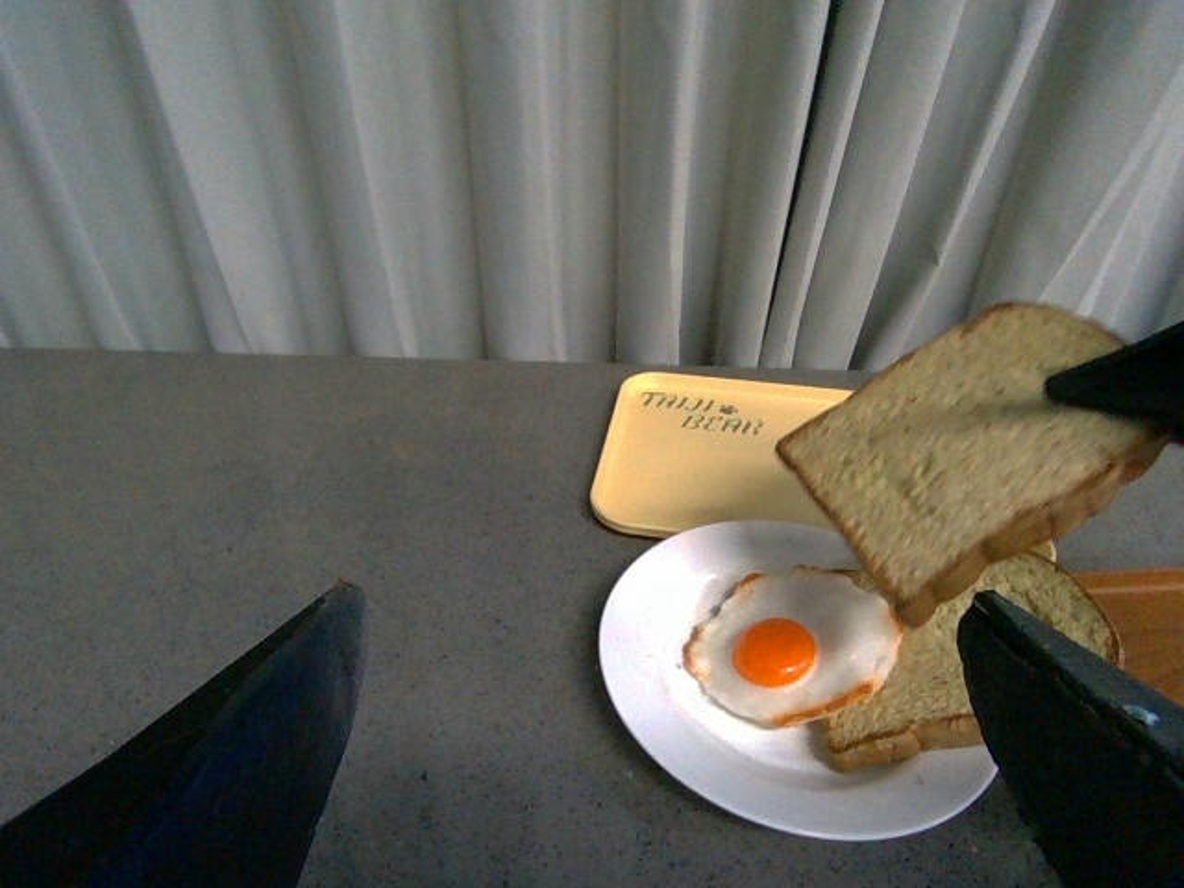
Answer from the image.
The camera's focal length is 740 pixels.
(1) Is the breadth of the fried egg at column 800, row 642 smaller than 4.1 cm?
Solution: no
(2) What distance is there between the fried egg at column 800, row 642 and the plate at column 763, row 776 in centimetres?
Solution: 7.0
(3) Please tell me the depth of the plate at column 763, row 776 as seen from the camera. (Unit: centimetres)
Solution: 33.6
